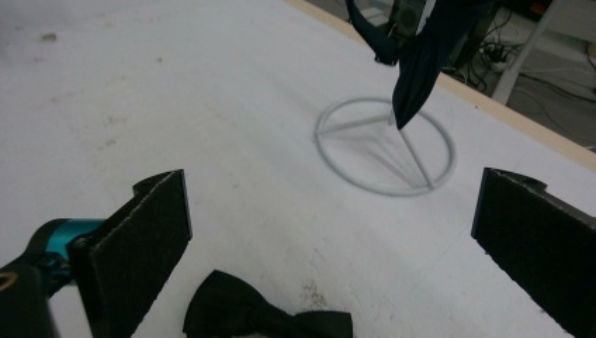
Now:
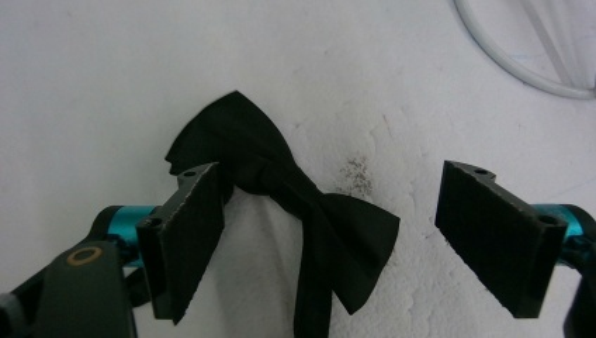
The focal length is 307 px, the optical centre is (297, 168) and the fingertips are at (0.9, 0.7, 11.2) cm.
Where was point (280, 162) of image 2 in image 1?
[258, 306]
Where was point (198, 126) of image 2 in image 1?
[197, 303]
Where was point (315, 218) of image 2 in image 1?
[292, 334]
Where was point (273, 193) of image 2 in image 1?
[259, 328]
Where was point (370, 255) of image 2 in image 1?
out of view
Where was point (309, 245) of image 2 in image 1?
out of view
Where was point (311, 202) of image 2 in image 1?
[286, 323]
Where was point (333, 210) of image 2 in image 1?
[304, 324]
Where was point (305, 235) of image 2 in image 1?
out of view
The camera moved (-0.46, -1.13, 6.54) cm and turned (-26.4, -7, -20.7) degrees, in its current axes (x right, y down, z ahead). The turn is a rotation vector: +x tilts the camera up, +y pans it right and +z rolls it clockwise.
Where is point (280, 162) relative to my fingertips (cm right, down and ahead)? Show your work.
Same point in image 1: (258, 306)
Lens distortion: small
Corrected for the turn = (258, 306) rotated by (26.4, 7, 20.7) degrees = (279, 144)
Parallax in y = 144 - 162 = -18 px
Pixels from centre = 144 - 168 = -24 px
Depth = (focal length · move down - pixels from centre · move ahead) / parallax = (307 · (-1.13) - (-24) · 6.54) / (-18) = (-346.91 - (-156.96)) / (-18) = -189.95 / (-18) = 10.6 cm
Right of the camera = (x - centre x) · depth / focal length = (280 - 297) · 10.6 / 307 = -0.6 cm
Down from the camera = (y - centre y) · depth / focal length = (162 - 168) · 10.6 / 307 = -0.2 cm
Offset = (right, down, depth) - fingertips = (-0.6, -0.2, 10.6) - (0.9, 0.7, 11.2) = (-1.5, -0.9, -0.6) cm
Between the fingers? yes
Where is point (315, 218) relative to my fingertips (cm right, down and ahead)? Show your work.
Same point in image 1: (292, 334)
Lens distortion: small
Corrected for the turn = (292, 334) rotated by (26.4, 7, 20.7) degrees = (300, 177)
Parallax in y = 177 - 218 = -41 px
Pixels from centre = 177 - 168 = 9 px
Depth = (focal length · move down - pixels from centre · move ahead) / parallax = (307 · (-1.13) - 9 · 6.54) / (-41) = (-346.91 - 58.86) / (-41) = -405.77 / (-41) = 9.9 cm
Right of the camera = (x - centre x) · depth / focal length = (315 - 297) · 9.9 / 307 = 0.6 cm
Down from the camera = (y - centre y) · depth / focal length = (218 - 168) · 9.9 / 307 = 1.6 cm
Offset = (right, down, depth) - fingertips = (0.6, 1.6, 9.9) - (0.9, 0.7, 11.2) = (-0.3, 0.9, -1.3) cm
Between the fingers? yes
